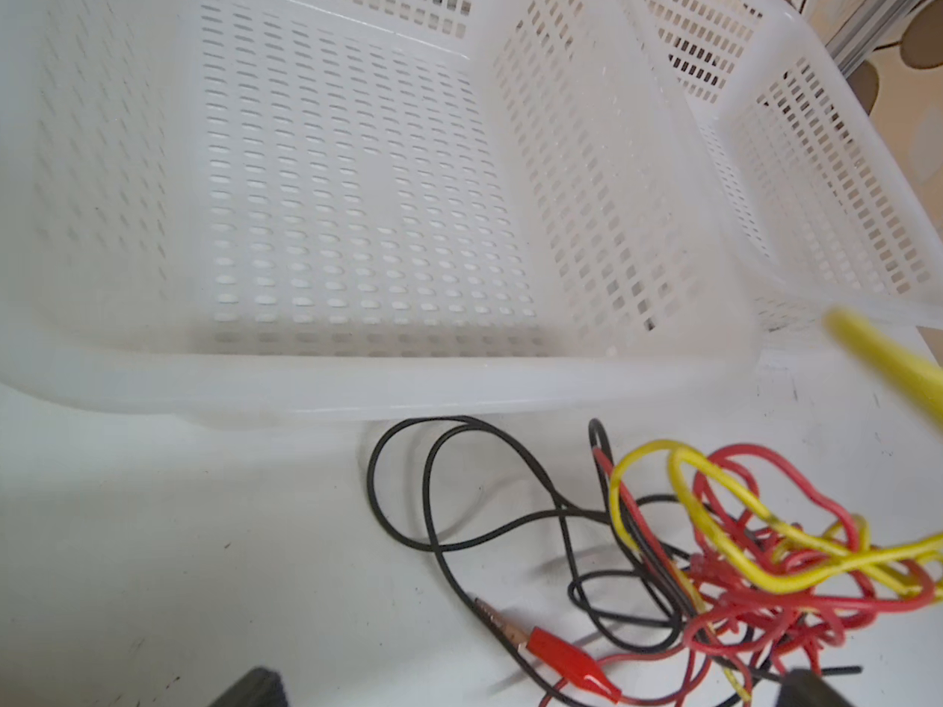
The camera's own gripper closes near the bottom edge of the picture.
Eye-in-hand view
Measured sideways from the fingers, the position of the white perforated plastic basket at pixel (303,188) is 120 mm to the left.
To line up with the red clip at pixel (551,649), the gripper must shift right.
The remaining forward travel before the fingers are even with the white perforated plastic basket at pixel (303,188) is 229 mm.
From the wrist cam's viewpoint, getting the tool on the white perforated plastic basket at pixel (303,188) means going up.
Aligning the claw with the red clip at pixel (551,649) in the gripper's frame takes 10 mm to the right and 99 mm down.
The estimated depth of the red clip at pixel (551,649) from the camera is 222 mm.
